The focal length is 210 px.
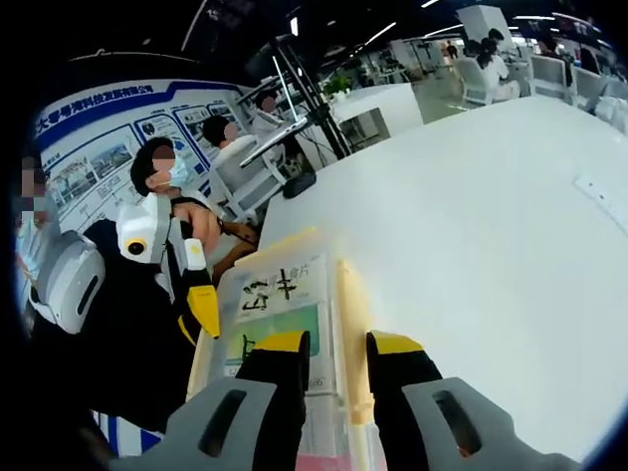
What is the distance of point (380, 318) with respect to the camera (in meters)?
0.201

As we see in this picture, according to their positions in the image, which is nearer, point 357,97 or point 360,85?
point 357,97

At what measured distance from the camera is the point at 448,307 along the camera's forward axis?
6.59 inches

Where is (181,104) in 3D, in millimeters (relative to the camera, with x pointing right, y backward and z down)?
(-1797, -1964, -1710)

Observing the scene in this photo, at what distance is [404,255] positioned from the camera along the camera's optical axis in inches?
9.55

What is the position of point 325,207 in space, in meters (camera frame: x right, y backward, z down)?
(0.024, -0.424, -0.056)

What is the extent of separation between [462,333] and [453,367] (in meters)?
0.034

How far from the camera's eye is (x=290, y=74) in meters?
0.630

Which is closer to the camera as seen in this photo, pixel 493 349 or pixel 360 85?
pixel 493 349

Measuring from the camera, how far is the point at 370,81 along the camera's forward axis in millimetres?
3805

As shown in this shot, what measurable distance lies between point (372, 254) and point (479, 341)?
0.175m

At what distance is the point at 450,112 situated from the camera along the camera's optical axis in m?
2.186

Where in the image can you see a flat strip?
(604,206)

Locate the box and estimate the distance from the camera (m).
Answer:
(282, 291), 0.172 m

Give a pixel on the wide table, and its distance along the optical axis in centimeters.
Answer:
(475,245), 19.3 centimeters

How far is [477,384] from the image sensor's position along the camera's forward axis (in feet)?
0.327

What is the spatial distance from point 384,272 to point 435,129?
47.0cm

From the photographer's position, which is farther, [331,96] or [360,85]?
[360,85]

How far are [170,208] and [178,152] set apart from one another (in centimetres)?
221.2

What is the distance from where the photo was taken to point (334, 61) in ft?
11.965
